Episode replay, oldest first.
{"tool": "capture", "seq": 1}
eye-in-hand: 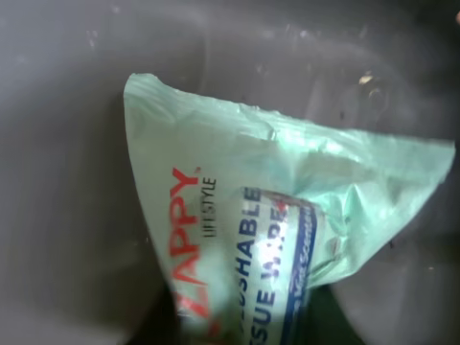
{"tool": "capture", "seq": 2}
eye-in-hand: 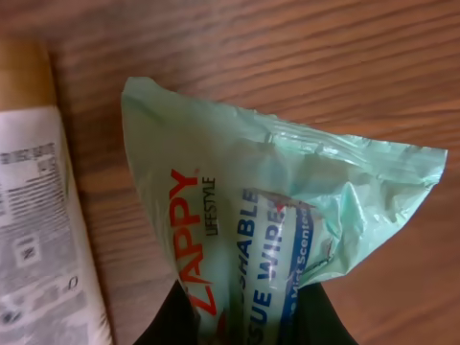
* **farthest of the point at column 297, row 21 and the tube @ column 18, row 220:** the point at column 297, row 21
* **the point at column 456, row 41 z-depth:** 18.9 centimeters
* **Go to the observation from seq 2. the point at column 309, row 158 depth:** 19.1 centimeters
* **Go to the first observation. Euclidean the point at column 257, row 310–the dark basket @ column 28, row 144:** 9.7 centimeters
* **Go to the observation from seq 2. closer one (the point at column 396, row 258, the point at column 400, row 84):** the point at column 400, row 84
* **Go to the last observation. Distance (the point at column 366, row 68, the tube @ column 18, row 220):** 19.2 centimeters
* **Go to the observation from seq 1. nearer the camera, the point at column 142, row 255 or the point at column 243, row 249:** the point at column 243, row 249
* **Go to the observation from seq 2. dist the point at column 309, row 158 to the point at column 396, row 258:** 10.9 centimeters
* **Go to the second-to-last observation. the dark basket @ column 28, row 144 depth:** 11.1 centimeters
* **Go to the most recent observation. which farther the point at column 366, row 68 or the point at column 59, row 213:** the point at column 366, row 68
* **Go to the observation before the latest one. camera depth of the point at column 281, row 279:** 6.8 centimeters
